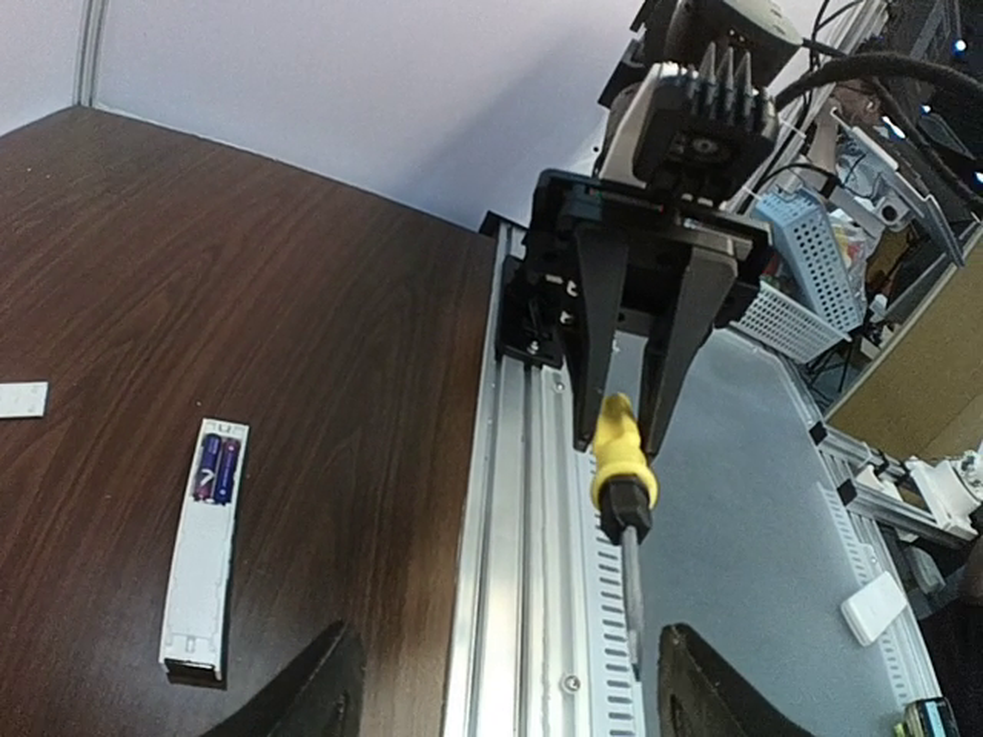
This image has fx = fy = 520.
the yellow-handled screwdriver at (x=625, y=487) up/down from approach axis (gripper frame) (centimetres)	0.8 up
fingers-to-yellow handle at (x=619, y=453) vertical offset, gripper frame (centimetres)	0.6 up
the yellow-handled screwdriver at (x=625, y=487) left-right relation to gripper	right
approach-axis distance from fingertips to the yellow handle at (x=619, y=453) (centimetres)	6.5
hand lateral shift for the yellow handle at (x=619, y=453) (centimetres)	3.2 to the right
